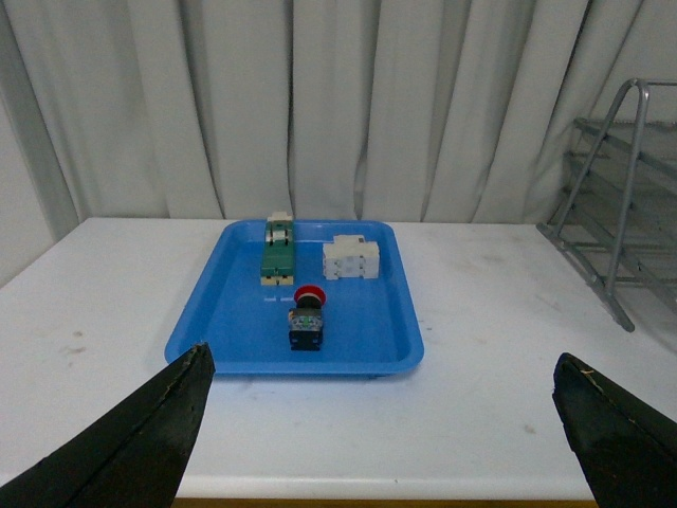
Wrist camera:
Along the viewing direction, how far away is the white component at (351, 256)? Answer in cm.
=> 58.0 cm
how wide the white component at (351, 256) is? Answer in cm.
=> 7.7 cm
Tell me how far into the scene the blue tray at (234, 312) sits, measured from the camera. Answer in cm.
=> 52.9 cm
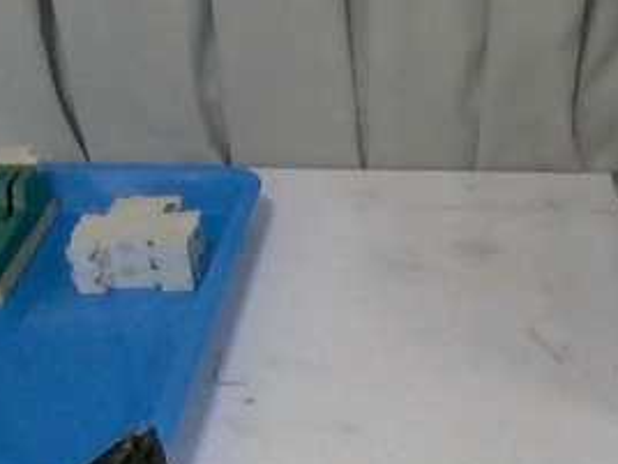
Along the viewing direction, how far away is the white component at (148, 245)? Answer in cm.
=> 56.6 cm
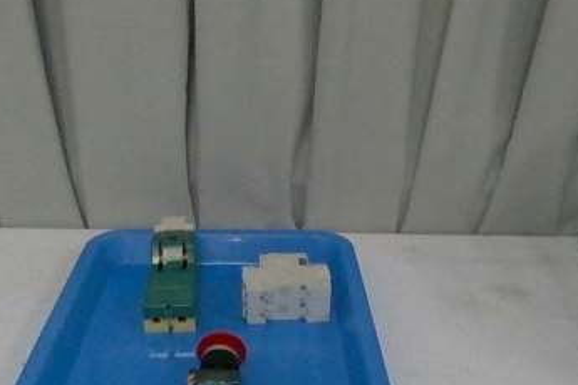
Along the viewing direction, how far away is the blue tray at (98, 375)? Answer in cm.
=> 53.0 cm
